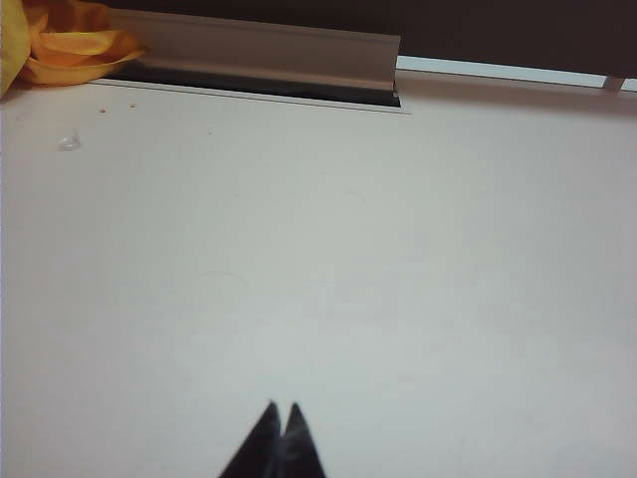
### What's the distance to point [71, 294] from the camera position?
Roughly 26.5 cm

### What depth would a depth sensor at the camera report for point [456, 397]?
Roughly 23.0 cm

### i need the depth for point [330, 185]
Roughly 38.4 cm

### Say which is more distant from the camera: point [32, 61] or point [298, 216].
Point [32, 61]

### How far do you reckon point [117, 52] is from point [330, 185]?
Roughly 35.7 cm

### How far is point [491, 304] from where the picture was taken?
Roughly 28.6 cm

